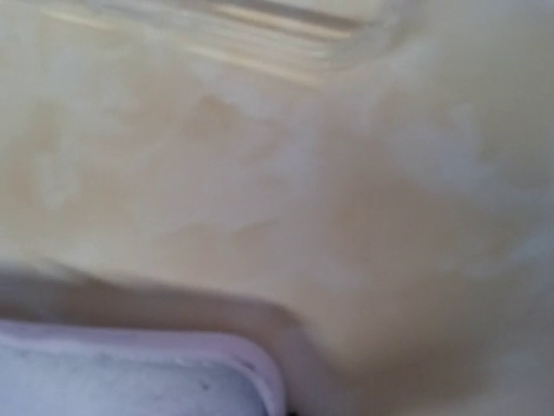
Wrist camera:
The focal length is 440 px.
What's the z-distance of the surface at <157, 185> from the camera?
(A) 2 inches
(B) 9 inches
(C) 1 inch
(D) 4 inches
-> D
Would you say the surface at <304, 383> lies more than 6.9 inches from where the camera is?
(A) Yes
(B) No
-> B
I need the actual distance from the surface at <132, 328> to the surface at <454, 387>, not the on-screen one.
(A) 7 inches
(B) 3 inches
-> B
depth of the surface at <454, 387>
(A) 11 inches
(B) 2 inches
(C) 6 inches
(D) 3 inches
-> D
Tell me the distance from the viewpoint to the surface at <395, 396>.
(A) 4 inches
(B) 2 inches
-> A
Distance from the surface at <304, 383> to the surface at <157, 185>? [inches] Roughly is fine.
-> 2 inches
